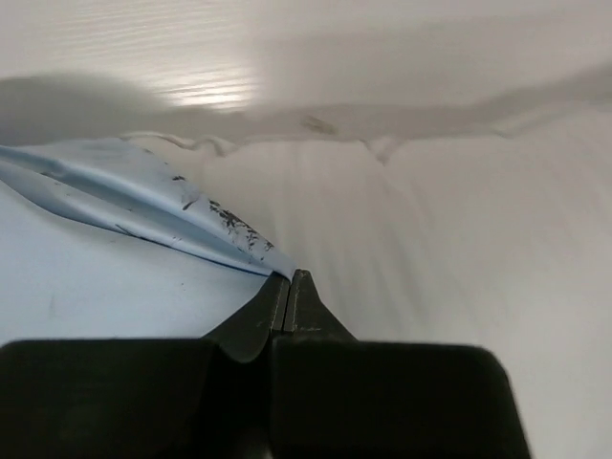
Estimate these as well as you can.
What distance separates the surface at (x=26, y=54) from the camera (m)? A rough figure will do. Approx. 0.25 meters.
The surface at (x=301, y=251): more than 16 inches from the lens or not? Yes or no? No.
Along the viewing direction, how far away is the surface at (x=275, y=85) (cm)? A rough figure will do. Approx. 28 centimeters.
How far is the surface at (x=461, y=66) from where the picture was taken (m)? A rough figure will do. Approx. 0.28 meters.
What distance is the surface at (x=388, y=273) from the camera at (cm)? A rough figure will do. Approx. 25 centimeters.
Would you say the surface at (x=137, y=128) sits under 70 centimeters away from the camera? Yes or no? Yes.
